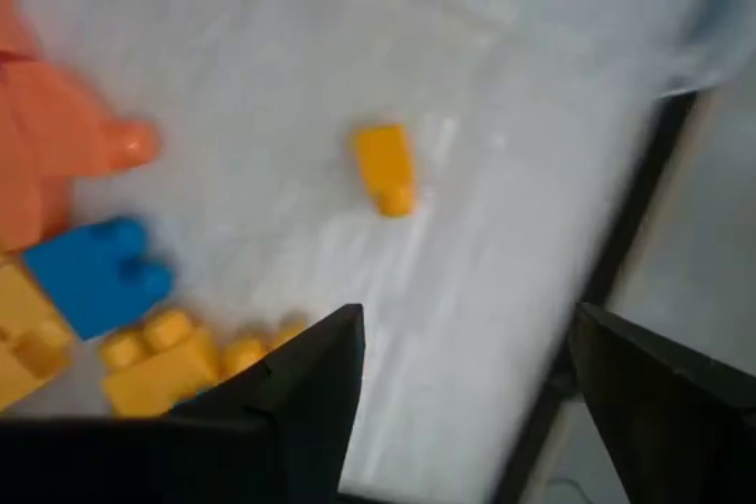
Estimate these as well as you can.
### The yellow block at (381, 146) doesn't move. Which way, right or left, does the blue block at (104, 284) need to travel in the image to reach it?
Right

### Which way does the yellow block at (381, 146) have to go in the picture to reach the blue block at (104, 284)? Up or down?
Down

